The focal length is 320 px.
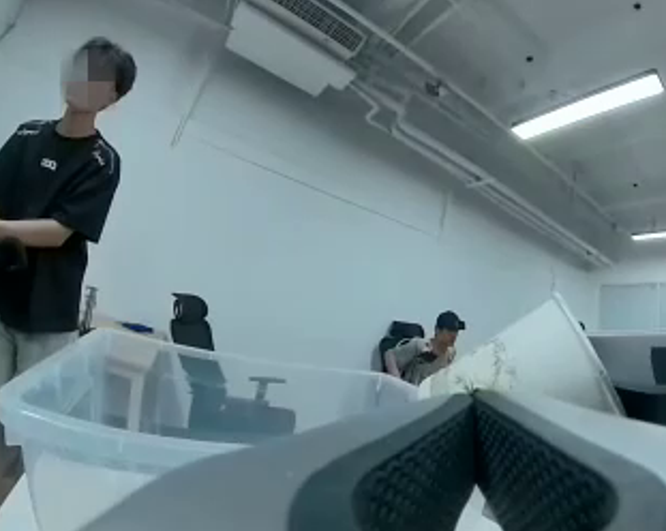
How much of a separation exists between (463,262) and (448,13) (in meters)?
2.55

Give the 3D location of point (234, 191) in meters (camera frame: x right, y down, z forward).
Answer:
(-0.782, -0.554, 2.634)

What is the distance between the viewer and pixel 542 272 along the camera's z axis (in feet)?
13.34

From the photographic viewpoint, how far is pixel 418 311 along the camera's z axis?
320.4cm

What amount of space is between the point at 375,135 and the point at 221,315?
6.995ft

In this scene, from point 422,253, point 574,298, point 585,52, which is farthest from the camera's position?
point 574,298

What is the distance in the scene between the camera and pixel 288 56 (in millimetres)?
2301

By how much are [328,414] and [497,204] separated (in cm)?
381.6

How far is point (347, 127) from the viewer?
3.01 meters

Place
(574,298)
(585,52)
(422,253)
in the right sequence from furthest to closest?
(574,298) → (422,253) → (585,52)

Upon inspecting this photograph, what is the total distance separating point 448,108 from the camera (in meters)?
2.75

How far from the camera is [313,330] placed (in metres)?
2.83

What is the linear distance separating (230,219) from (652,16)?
145.30 inches

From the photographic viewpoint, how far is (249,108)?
8.738 feet

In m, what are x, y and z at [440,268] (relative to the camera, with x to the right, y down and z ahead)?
(1.118, 0.047, 3.344)

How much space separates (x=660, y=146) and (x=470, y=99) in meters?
2.81

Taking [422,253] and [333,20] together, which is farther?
[422,253]

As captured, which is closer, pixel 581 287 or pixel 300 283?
pixel 300 283

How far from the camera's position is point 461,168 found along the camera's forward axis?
2964 millimetres

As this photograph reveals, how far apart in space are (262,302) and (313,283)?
444 millimetres

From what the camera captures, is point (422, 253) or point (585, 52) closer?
point (585, 52)

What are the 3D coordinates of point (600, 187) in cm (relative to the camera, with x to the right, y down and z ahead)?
(401.8, -119.7, 368.6)

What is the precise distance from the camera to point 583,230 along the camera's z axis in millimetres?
4085
